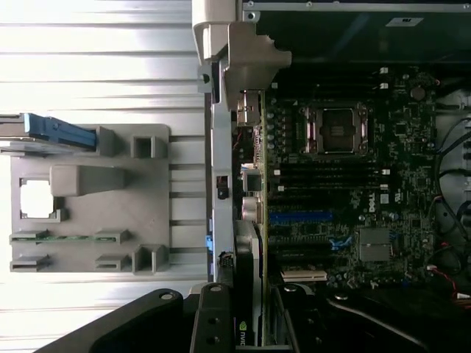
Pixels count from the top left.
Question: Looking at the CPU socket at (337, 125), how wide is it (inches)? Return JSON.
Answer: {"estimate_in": 3.3}

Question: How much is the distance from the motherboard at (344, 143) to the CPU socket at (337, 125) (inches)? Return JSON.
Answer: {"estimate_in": 1.0}

